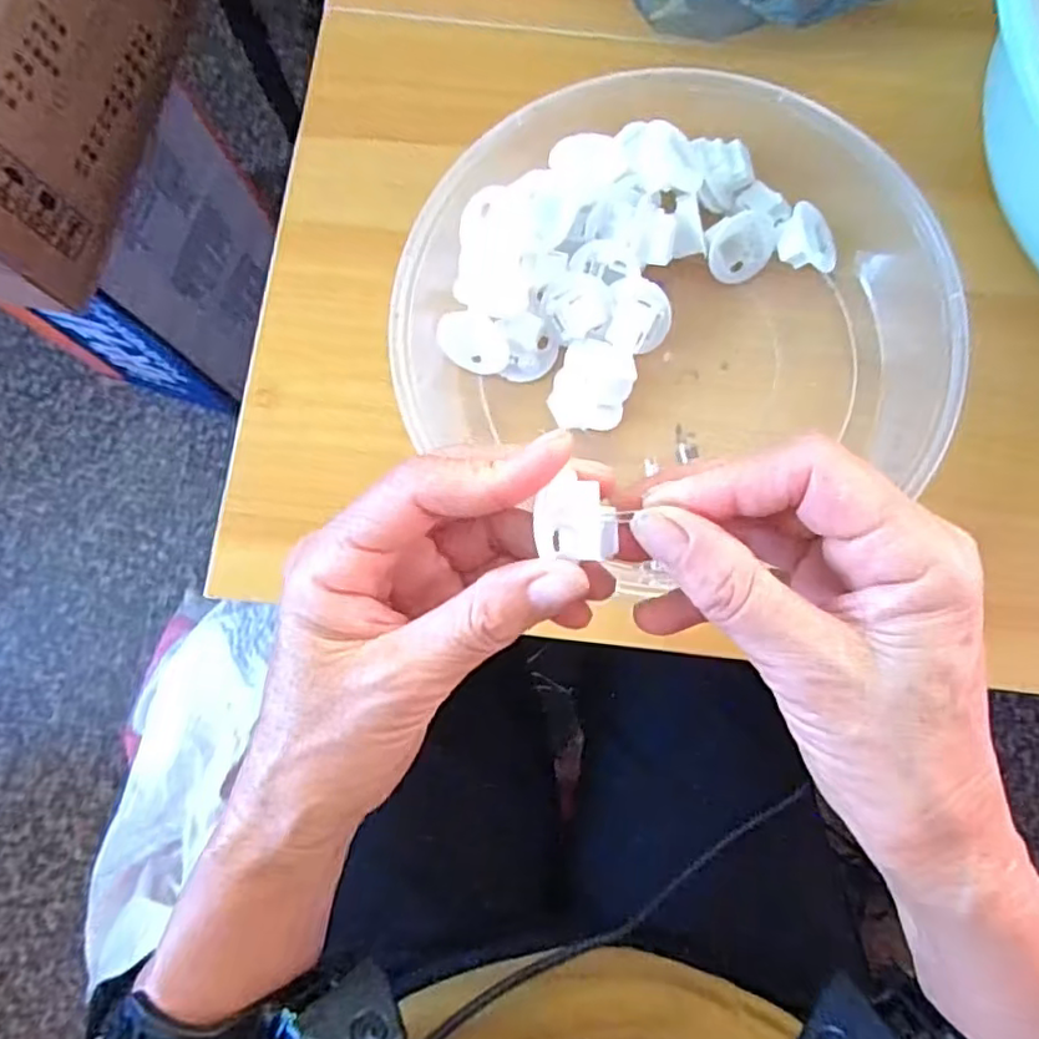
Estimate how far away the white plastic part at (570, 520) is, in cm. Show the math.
Edges: (571, 468), (572, 561)
Physical size: about 2.7 cm
Apparent size = sqrt((572 - 571)^2 + (561 - 468)^2) = 93 px
Focal length: about 730 px
Distance from the camera = focal length * physical size / apparent size = 730 * 2.7 / 93 = 21.2 cm
